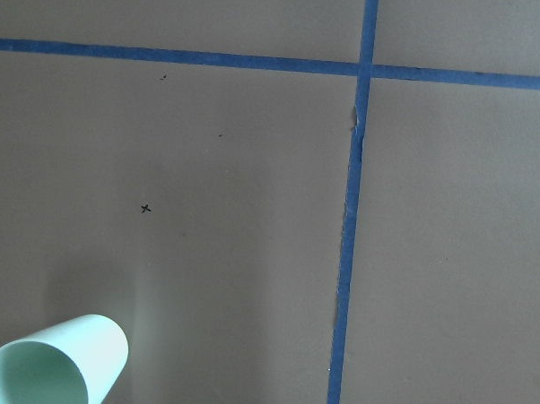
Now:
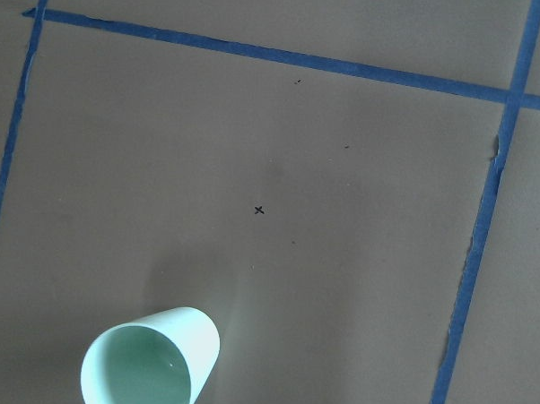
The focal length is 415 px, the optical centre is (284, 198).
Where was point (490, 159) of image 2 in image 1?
[351, 129]
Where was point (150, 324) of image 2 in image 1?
[41, 338]
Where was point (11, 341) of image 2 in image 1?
out of view
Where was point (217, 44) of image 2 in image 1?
[77, 48]
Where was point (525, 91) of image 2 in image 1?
[373, 63]
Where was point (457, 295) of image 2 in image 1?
[340, 258]
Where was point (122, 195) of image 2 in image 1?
[4, 214]
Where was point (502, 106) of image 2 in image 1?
[355, 78]
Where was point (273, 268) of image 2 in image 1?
[168, 262]
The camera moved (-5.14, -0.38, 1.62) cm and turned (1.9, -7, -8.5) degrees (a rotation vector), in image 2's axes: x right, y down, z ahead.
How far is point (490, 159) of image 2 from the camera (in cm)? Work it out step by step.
Same point in image 1: (351, 129)
Lens distortion: small
With the camera's turn undone = (351, 129) rotated by (-1.9, 7, 8.5) degrees = (413, 156)
Parallax in x = 413 - 490 = -77 px
Pixels from centre = 413 - 284 = 129 px
Depth = (focal length * move right - pixels from centre * move ahead) / parallax = (415 * (-5.14) - 129 * 1.62) / (-77) = (-2133.1 - 208.98) / (-77) = -2342.08 / (-77) = 30.4 cm
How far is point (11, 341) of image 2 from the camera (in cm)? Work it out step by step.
Same point in image 1: out of view, so can't triangulate
Depth ~ 36.8 cm
